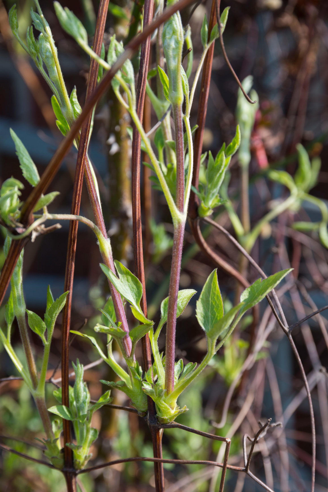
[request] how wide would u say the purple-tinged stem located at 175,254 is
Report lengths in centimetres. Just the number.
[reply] 0.4
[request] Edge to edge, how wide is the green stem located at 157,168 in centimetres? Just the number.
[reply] 0.3
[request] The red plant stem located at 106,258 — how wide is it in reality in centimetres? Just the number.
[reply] 0.5
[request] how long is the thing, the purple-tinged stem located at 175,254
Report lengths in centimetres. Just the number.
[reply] 13.8
